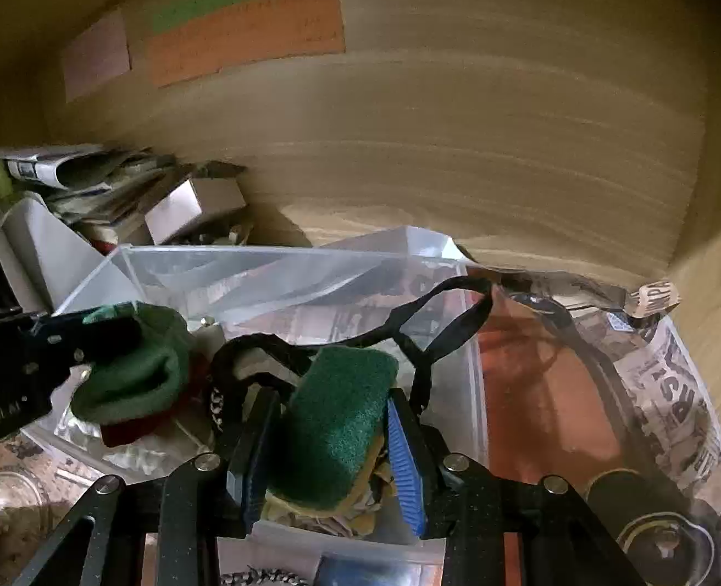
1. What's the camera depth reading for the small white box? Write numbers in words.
Two hundred fifty-four millimetres.
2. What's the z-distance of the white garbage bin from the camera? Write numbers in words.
White garbage bin not found.
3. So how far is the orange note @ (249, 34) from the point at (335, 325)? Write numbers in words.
Two hundred fifty-eight millimetres.
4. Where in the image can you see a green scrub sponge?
(337, 420)
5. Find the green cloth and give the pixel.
(139, 375)
